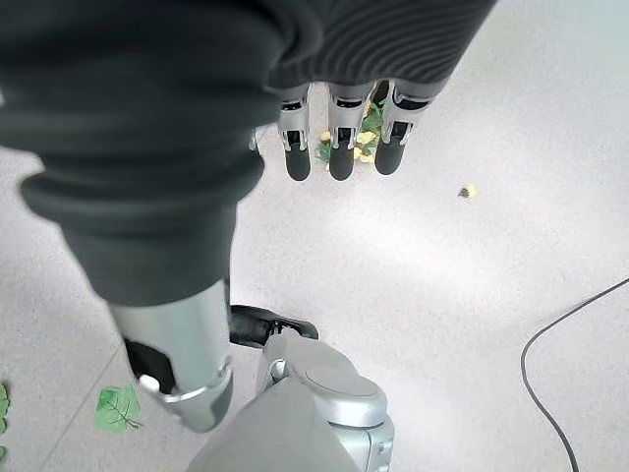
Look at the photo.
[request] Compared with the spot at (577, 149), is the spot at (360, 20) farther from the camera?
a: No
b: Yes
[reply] a
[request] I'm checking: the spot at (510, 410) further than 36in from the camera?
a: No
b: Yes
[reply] a
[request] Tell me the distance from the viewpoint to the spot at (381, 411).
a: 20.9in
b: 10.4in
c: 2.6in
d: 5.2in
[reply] b
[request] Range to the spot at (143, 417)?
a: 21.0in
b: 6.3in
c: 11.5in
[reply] a
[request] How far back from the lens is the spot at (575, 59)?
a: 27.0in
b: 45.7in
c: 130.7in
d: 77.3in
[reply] a
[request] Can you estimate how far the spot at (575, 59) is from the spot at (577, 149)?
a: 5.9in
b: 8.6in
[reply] b
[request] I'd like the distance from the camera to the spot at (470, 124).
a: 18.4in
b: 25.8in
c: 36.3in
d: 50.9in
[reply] b
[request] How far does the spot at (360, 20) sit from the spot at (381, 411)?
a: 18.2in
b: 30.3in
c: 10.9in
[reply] c
